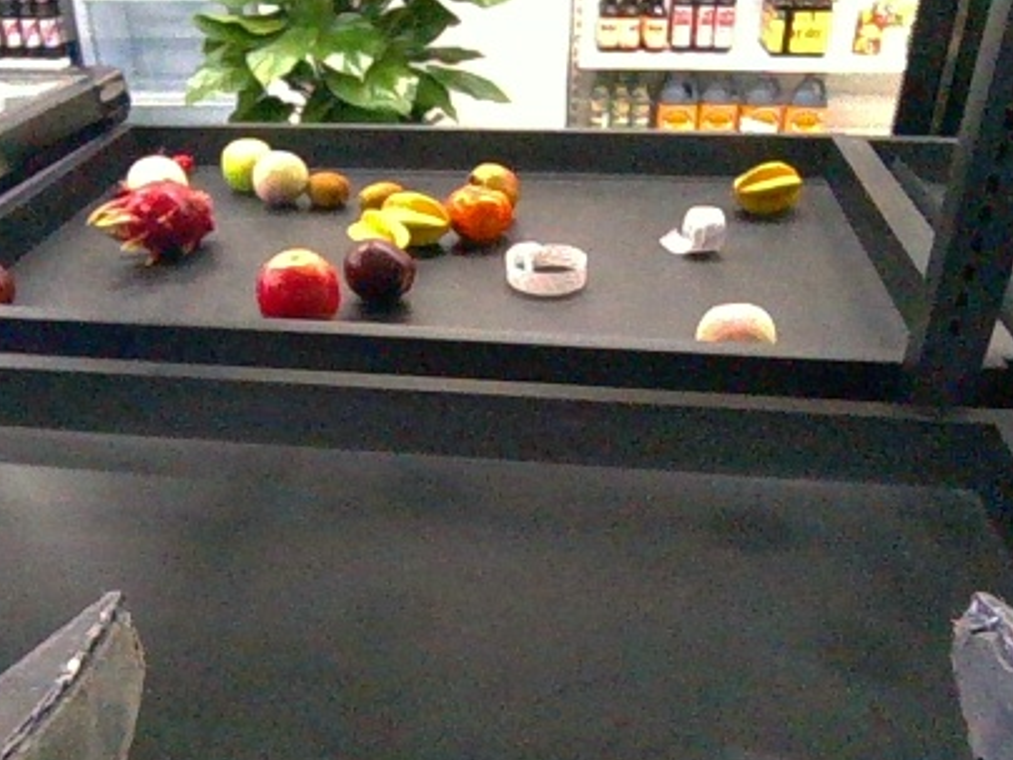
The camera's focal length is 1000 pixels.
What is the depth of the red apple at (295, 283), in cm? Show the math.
Real size: about 9.1 cm
Edge pixels: (257, 283), (339, 283)
Apparent size = 339 - 257 = 82 px
Distance from the camera = focal length * real size / apparent size = 1000 * 9.1 / 82 = 111.0 cm
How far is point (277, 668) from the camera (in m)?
0.676
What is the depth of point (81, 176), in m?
1.440
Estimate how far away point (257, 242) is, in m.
1.328
